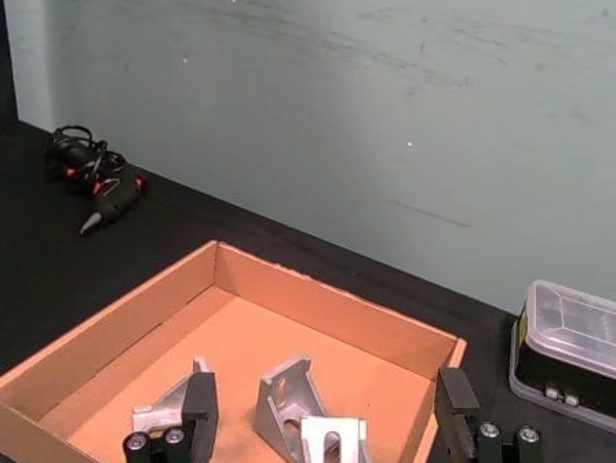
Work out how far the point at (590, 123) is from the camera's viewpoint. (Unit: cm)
Roughly 63.9 cm.
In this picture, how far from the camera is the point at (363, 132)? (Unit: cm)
77.5 cm from the camera.
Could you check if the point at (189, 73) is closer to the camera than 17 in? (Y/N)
N.
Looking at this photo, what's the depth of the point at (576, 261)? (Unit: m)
That's 0.702 m.
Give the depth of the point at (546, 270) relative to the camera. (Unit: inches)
Close to 28.5 in.
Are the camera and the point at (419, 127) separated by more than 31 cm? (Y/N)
Y.
